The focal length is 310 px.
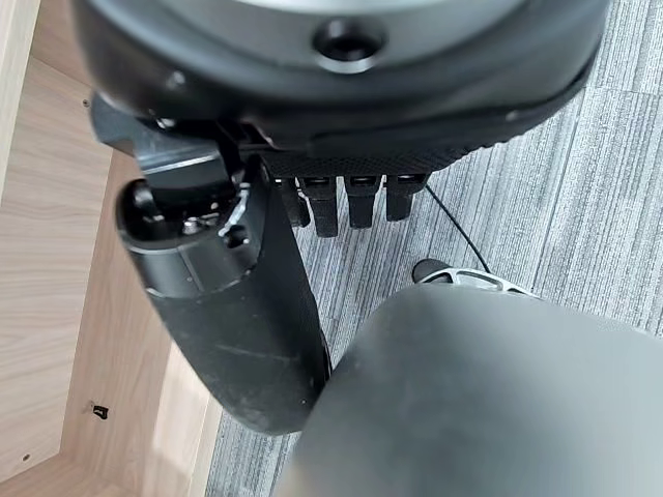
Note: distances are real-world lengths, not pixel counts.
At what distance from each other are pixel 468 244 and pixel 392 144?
53.7 cm

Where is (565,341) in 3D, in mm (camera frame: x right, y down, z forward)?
(56, 20, 75)

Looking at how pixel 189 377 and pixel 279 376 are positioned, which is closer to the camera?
pixel 279 376

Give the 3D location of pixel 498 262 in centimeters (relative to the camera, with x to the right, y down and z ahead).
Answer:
(29.2, 0.6, 54.2)

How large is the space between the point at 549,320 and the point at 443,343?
2.9 centimetres

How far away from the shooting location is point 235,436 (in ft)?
2.028

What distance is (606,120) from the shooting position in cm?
51.0

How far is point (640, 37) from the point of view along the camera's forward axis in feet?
1.621

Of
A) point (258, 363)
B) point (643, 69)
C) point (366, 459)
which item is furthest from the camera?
point (643, 69)

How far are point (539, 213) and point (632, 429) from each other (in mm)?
573

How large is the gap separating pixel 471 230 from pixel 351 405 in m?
0.538

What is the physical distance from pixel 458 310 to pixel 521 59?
59 mm

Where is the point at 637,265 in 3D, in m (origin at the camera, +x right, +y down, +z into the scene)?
(0.506, 0.010, 0.510)

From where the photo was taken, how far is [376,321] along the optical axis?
0.098m

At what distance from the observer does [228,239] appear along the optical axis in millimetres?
62

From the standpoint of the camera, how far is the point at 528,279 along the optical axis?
1.760 ft

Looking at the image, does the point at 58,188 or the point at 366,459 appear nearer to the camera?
the point at 366,459

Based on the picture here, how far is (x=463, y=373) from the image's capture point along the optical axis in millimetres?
69

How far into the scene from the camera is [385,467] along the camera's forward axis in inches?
2.29

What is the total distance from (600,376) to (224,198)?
0.289ft

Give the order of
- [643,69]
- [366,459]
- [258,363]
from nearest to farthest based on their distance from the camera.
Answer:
[366,459] < [258,363] < [643,69]

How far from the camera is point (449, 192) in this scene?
0.549m

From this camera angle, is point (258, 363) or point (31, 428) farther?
point (31, 428)
